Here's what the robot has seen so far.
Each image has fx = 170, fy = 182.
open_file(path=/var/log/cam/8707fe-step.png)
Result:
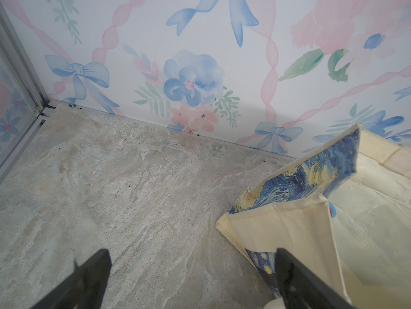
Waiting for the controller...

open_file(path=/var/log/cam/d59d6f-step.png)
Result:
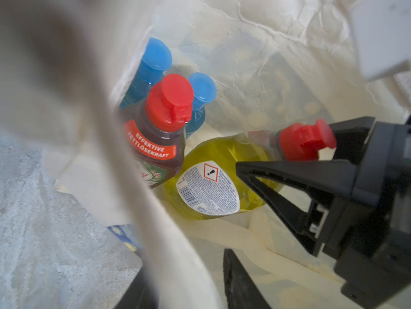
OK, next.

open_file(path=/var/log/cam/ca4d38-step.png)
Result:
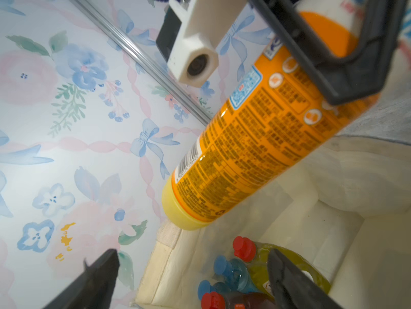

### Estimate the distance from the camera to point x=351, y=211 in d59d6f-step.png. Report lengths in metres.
0.088

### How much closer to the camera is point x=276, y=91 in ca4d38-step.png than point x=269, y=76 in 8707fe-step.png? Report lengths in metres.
0.344

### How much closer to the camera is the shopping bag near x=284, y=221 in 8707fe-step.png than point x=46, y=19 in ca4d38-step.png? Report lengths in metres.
0.271

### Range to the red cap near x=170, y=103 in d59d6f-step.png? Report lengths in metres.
0.100

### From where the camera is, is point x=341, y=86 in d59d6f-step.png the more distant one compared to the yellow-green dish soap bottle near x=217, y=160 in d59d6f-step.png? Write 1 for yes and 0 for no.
1

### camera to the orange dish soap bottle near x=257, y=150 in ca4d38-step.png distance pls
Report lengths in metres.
0.093

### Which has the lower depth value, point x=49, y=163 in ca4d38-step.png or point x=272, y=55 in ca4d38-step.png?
point x=272, y=55 in ca4d38-step.png

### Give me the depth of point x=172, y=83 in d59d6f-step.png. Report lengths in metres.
0.102

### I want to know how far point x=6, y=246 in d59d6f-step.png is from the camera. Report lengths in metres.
0.176

